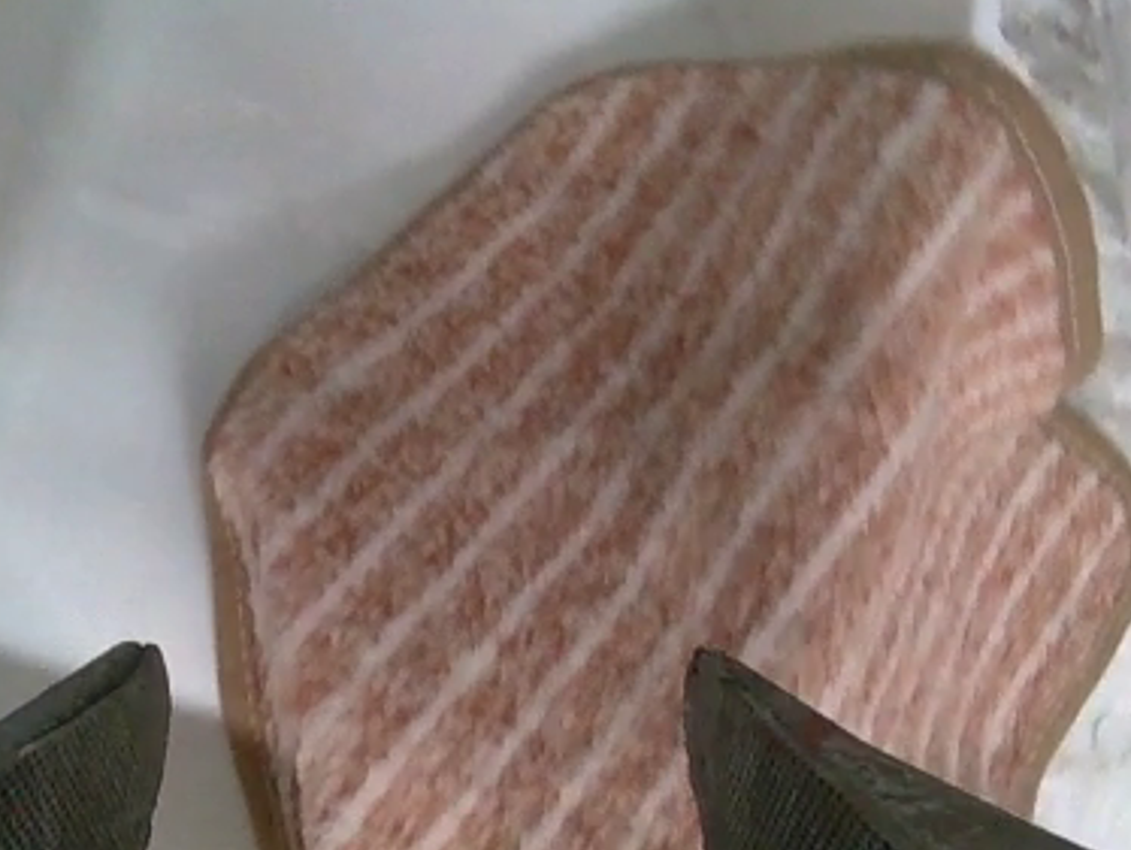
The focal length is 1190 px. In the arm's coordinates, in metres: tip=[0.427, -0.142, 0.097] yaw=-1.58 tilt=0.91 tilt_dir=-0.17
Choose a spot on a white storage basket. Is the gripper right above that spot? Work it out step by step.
White storage basket: at (46, 252)
Going straight down, the gripper lands at: (342, 643)
Error right in the image ≈ -0.053 m
Error up in the image ≈ 0.072 m
Image right, in the arm's axes = (cos(yaw), sin(yaw)) = (cos(-1.58), sin(-1.58)) = (-0.009, -1.000)
Image up, in the arm's axes = (-sin(yaw), cos(yaw)) = (1.000, -0.009)
Move = error right × image right + error up × image up = -0.053 × (-0.009, -1.000) + 0.072 × (1.000, -0.009) = (0.072, 0.052) m
Target = tip + move = (0.427, -0.142) + (0.072, 0.052) = (0.499, -0.090) m
Distance to move = √(0.072² + 0.052²) = 0.089 m
Lined up (within 0.02 m)? 0.089 ≥ 0.02, so no
